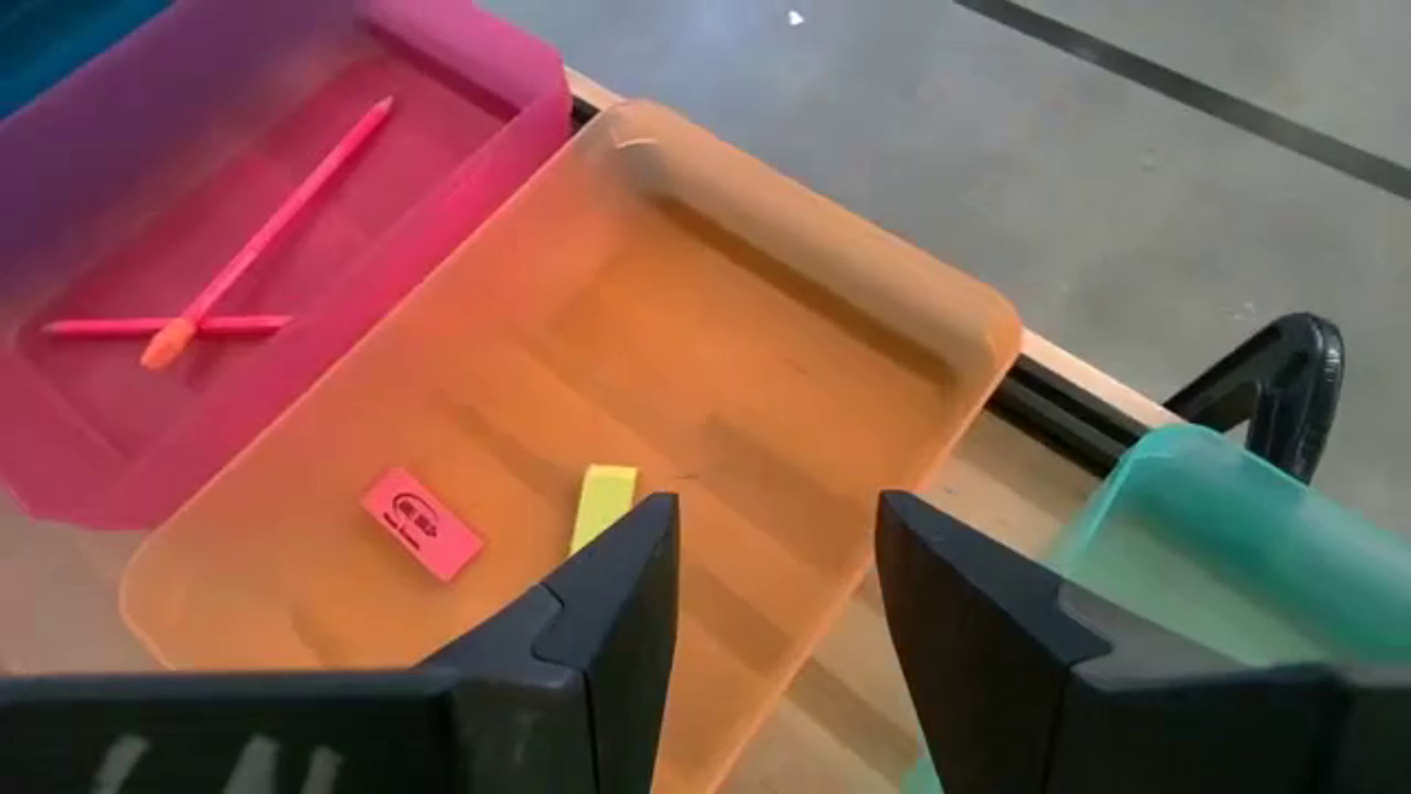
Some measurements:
**Length of the straight line joining the mint-green bin near (1207, 541) and the yellow eraser near (609, 481), in centimeters?**
22.6 centimeters

**Estimate depth: the red eraser near (408, 510). [centimeters]**
28.5 centimeters

**How much jaw opening does the red eraser near (408, 510) require, in centimeters?**
2.1 centimeters

